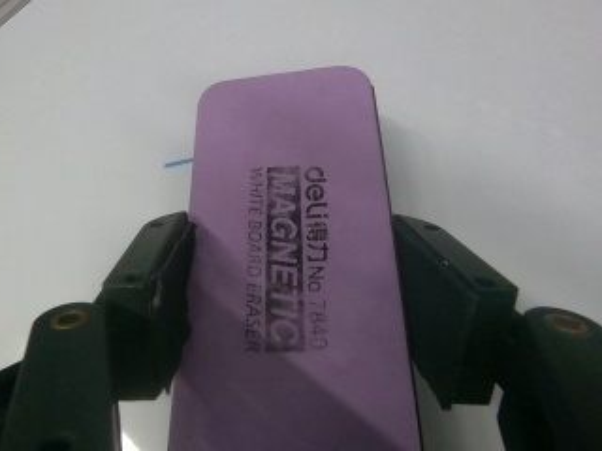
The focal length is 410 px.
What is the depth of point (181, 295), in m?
0.08
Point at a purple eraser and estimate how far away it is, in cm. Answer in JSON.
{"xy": [294, 382], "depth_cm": 7.5}
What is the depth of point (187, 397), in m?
0.08
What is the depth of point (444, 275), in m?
0.07
